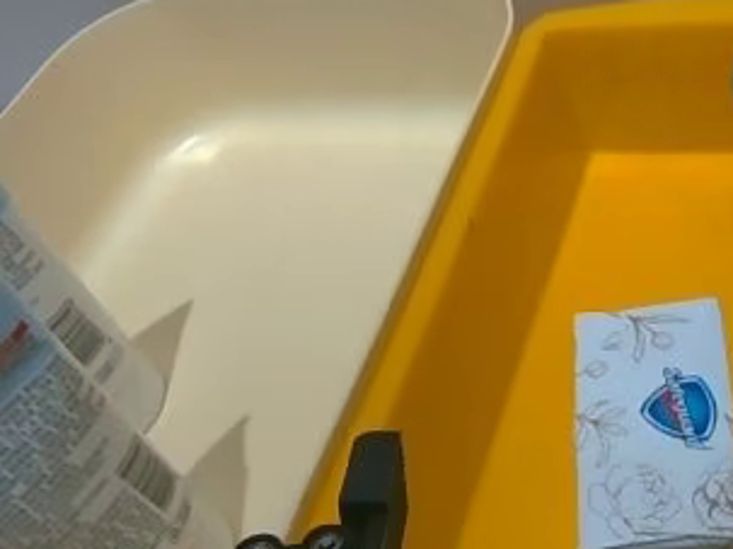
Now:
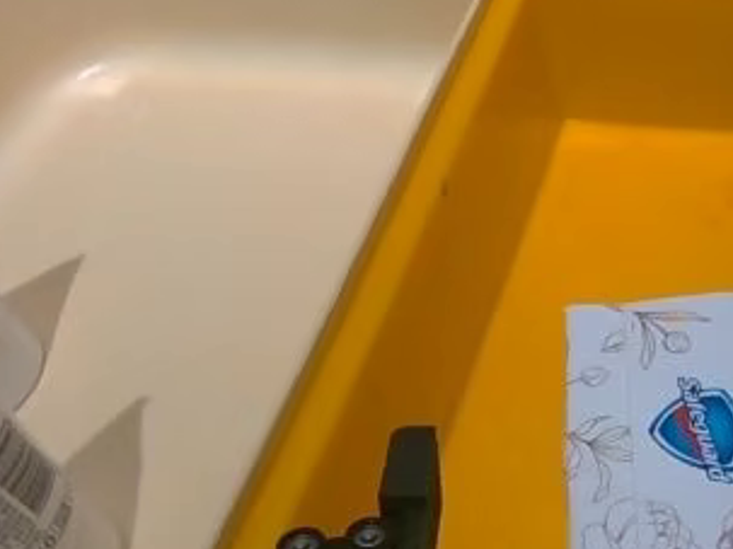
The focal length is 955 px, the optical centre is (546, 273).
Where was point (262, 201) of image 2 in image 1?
[337, 244]
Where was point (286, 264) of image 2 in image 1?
[359, 297]
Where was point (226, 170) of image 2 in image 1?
[306, 219]
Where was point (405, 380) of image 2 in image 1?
[447, 387]
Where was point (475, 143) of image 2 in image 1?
[499, 184]
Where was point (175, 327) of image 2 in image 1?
[270, 356]
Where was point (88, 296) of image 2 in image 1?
[198, 334]
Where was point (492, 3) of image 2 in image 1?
[511, 62]
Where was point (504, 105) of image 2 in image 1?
[526, 148]
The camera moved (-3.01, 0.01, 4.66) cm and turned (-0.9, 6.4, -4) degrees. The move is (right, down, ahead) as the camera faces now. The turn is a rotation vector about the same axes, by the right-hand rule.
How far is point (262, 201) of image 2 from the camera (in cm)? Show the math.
Same point in image 1: (337, 244)
Lens distortion: small
With the camera's turn undone = (337, 244) rotated by (0.9, -6.4, 4) degrees = (225, 209)
Shift in x = 225 - 262 = -37 px
Pixels from centre = 225 - 546 = -321 px
Depth = (focal length * move right - pixels from centre * move ahead) / shift = (955 * (-3.01) - (-321) * 4.66) / (-37) = (-2874.55 - (-1495.86)) / (-37) = -1378.69 / (-37) = 37.3 cm
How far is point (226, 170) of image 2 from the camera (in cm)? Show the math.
Same point in image 1: (306, 219)
Lens distortion: small
With the camera's turn undone = (306, 219) rotated by (0.9, -6.4, 4) degrees = (194, 181)
Shift in x = 194 - 226 = -32 px
Pixels from centre = 194 - 546 = -352 px
Depth = (focal length * move right - pixels from centre * move ahead) / shift = (955 * (-3.01) - (-352) * 4.66) / (-32) = (-2874.55 - (-1640.32)) / (-32) = -1234.23 / (-32) = 38.6 cm
